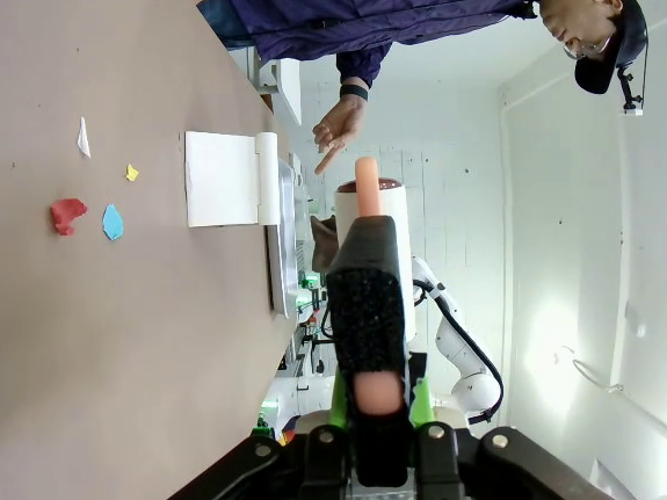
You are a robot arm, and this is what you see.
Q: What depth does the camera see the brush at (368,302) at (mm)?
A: 91 mm
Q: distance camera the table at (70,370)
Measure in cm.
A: 20.9 cm
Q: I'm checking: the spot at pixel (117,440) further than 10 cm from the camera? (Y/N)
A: Y
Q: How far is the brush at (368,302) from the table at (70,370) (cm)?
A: 21.1 cm
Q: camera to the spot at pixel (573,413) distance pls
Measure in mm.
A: 2690 mm
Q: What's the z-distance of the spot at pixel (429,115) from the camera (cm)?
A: 409.9 cm
